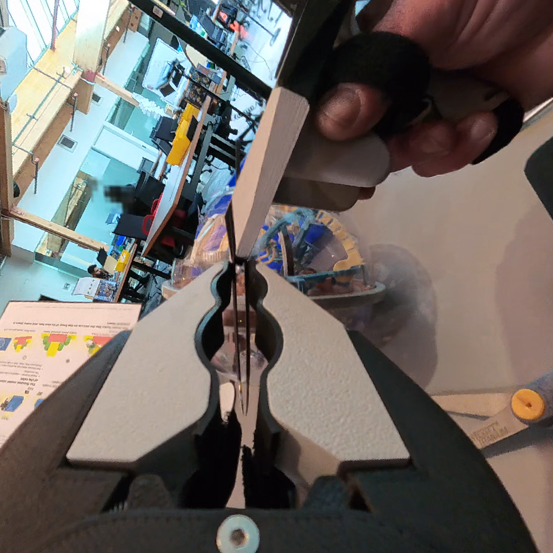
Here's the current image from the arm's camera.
distance camera point (245, 99)
Answer in cm.
Answer:
Somewhere near 420.0 centimeters.
For my depth test, please say which of point (214, 382) and point (544, 127) is the farther object.
Answer:
Point (544, 127) lies farther out.
Can you see whether point (317, 10) or point (324, 489) is farther from the camera?
Answer:
It would be point (317, 10).
camera to point (110, 381) distance pls
Answer in cm.
Answer:
Its depth is about 7.4 centimeters.
How far away does point (282, 439) sit from the point where this was shot, in cm?
Answer:
That's 6.7 centimeters.
Q: distance between point (282, 439) and point (317, 10), in cm?
Answer:
Close to 14.2 centimeters.
